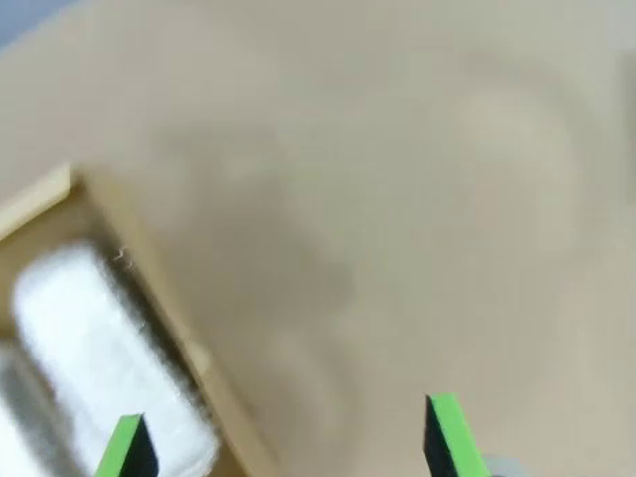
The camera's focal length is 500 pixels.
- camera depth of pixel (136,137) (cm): 31.8
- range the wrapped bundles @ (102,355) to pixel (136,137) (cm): 15.1
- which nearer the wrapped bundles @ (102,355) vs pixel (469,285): wrapped bundles @ (102,355)
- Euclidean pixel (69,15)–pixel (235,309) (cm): 24.6
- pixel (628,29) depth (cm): 36.2
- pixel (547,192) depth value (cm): 36.0
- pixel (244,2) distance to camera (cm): 32.0
